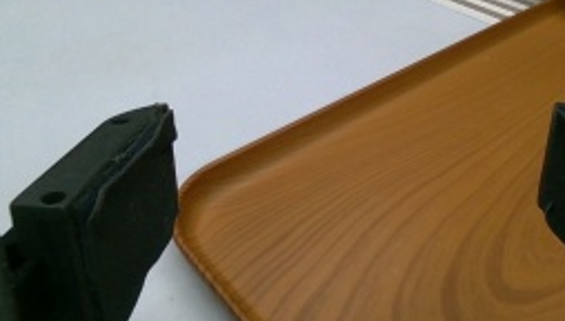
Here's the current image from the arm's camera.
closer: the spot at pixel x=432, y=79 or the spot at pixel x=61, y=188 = spot at pixel x=61, y=188
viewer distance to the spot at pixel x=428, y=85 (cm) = 28.6
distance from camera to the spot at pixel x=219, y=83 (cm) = 30.1
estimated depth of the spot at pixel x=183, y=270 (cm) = 19.4
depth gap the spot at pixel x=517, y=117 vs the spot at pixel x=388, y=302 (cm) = 8.3
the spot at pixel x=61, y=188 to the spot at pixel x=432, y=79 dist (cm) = 25.7
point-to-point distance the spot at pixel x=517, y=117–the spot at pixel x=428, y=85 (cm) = 5.5
